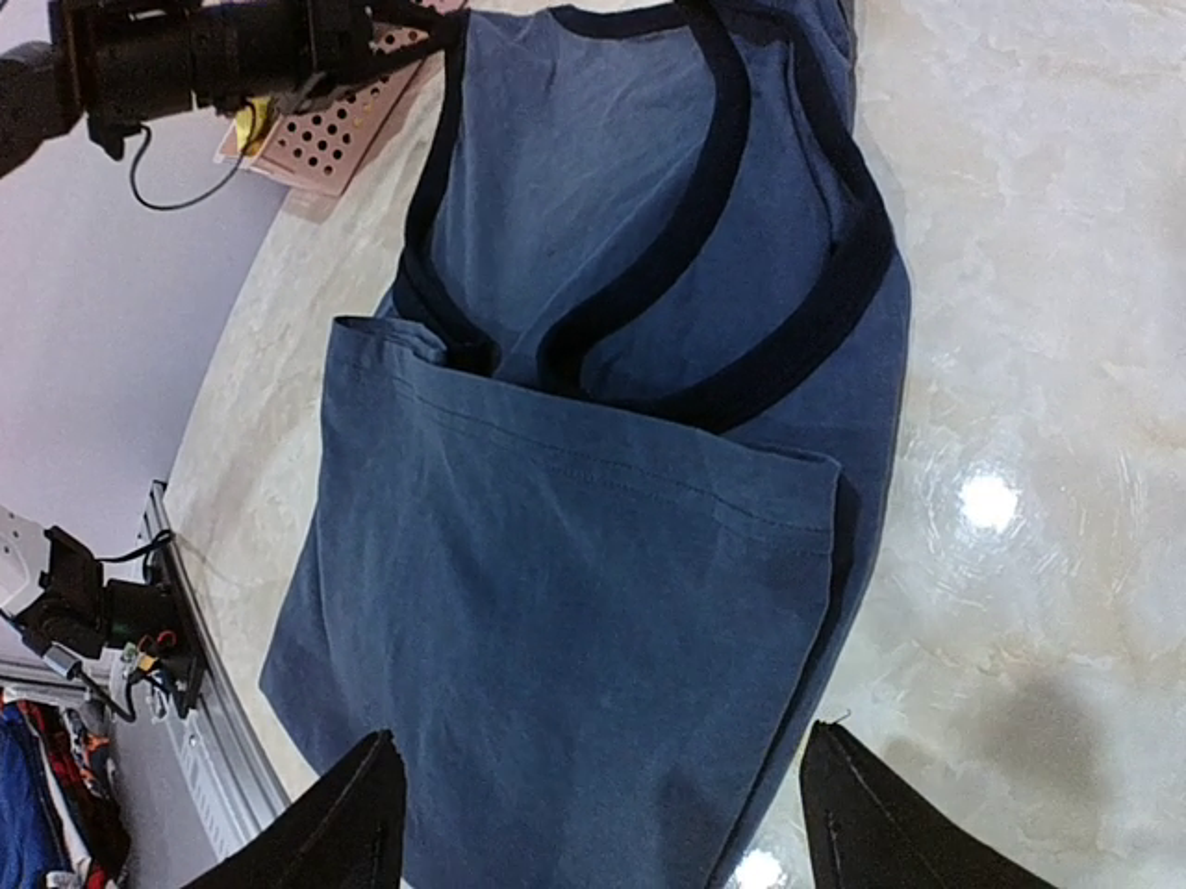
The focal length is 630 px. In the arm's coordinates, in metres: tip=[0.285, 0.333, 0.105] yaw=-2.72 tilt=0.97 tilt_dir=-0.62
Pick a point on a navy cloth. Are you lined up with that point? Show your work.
Navy cloth: at (542, 662)
Where the gripper would land if lowered vertically: (785, 719)
Error right in the image ≈ -0.083 m
Error up in the image ≈ 0.020 m
Image right, in the arm's axes = (cos(yaw), sin(yaw)) = (cos(-2.72), sin(-2.72)) = (-0.912, -0.409)
Image up, in the arm's axes = (-sin(yaw), cos(yaw)) = (0.409, -0.912)
Move = error right * image right + error up * image up = -0.083 * (-0.912, -0.409) + 0.020 * (0.409, -0.912) = (0.084, 0.016) m
Goal = tip + move = (0.285, 0.333) + (0.084, 0.016) = (0.369, 0.349) m
Length of the move = sqrt(0.084^2 + 0.016^2) = 0.086 m
Lined up (within 0.02 m)? 0.086 >= 0.02, so no
